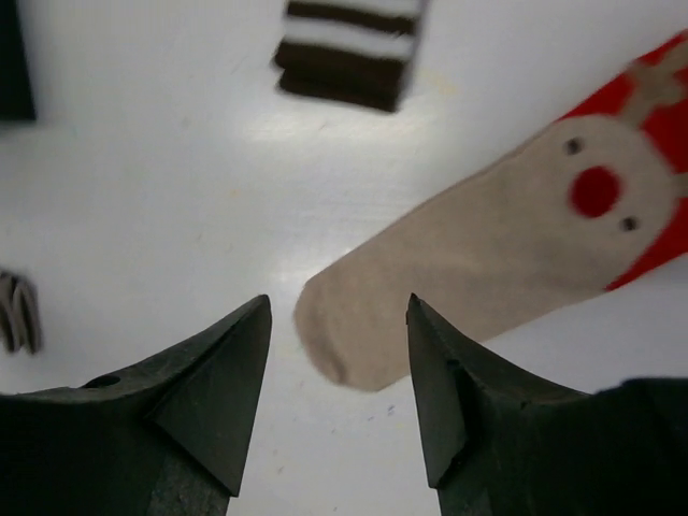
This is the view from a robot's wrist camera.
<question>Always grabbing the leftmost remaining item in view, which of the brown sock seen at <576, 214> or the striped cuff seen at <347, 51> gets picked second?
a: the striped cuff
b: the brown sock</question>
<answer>b</answer>
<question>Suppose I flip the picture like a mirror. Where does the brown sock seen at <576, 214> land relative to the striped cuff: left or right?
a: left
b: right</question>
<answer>a</answer>
